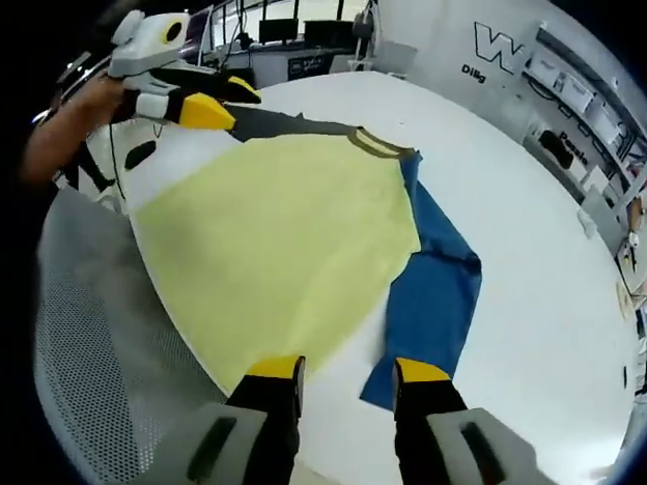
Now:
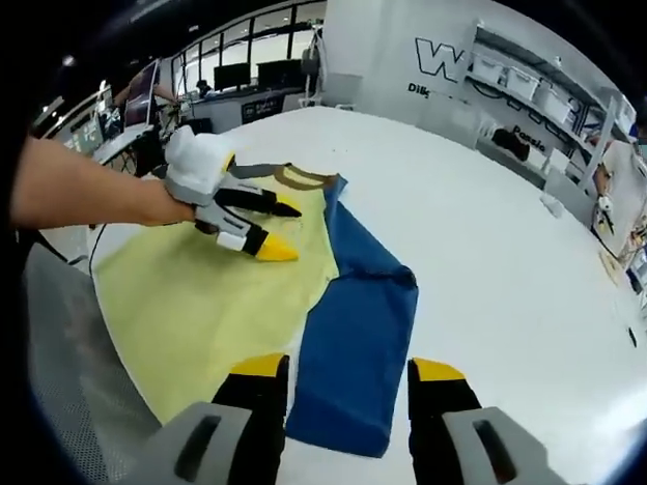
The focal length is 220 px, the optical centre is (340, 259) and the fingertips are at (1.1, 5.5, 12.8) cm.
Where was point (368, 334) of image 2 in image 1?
[441, 309]
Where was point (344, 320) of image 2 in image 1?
[423, 293]
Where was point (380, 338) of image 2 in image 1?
[449, 315]
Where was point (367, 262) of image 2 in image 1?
[444, 243]
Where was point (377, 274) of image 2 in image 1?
[451, 256]
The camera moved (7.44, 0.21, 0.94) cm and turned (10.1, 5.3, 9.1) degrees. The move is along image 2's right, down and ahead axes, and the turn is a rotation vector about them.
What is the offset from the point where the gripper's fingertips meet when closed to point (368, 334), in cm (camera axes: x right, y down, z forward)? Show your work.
In image 1: (441, 309)
Lens distortion: too large to triangulate
Depth: about 21.0 cm
Right of the camera: about 2.8 cm
Down from the camera: about 7.5 cm
From the fingertips = (right, down, depth) - fingertips = (2.8, 7.5, 21.0) - (1.1, 5.5, 12.8) = (1.7, 2.0, 8.2) cm
Between the fingers? no
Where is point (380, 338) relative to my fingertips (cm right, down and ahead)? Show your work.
In image 1: (449, 315)
Lens distortion: too large to triangulate
Depth: about 20.8 cm
Right of the camera: about 4.0 cm
Down from the camera: about 7.9 cm
From the fingertips = (right, down, depth) - fingertips = (4.0, 7.9, 20.8) - (1.1, 5.5, 12.8) = (2.9, 2.4, 8.0) cm
Between the fingers? no
